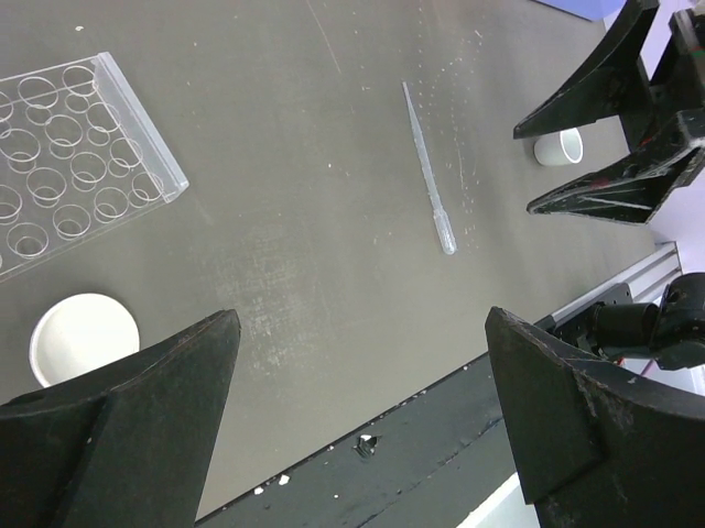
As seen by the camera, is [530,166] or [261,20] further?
[530,166]

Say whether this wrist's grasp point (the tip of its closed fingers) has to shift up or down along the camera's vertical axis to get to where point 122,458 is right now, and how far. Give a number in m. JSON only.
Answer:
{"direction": "down", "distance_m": 0.017}

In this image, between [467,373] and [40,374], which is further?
[467,373]

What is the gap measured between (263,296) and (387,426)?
139mm

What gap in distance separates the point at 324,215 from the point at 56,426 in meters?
0.26

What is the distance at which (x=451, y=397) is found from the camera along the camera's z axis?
368 mm

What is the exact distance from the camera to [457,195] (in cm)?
40.3

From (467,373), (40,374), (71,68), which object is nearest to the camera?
(40,374)

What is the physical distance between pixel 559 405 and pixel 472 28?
45.4cm

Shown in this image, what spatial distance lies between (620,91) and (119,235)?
34.8 centimetres

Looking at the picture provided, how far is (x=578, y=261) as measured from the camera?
1.706 feet

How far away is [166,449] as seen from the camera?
9.6 centimetres

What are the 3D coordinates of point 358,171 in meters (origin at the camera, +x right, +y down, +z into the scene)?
(0.000, -0.074, 0.339)

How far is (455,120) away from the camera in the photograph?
41.4cm

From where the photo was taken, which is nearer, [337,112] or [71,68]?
[71,68]

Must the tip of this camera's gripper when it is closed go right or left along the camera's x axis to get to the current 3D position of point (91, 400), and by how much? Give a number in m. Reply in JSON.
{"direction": "left", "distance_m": 0.046}

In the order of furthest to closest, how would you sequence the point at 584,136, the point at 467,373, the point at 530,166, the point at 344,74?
the point at 584,136, the point at 530,166, the point at 467,373, the point at 344,74

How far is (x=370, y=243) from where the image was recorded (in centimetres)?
33.8

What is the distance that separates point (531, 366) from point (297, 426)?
213 mm

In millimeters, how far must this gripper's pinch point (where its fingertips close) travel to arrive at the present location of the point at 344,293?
170

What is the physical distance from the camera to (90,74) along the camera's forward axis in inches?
9.27

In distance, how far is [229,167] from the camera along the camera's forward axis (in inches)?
10.93

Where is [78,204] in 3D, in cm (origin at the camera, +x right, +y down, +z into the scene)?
(-14.8, -3.2, 22.5)

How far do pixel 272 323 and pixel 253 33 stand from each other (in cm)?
20.1

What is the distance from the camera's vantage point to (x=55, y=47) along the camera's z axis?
0.747ft

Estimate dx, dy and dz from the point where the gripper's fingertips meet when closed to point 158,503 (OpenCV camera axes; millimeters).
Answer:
(-44, 33, -57)

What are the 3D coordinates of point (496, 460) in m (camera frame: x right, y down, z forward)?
(0.126, 0.178, 0.389)
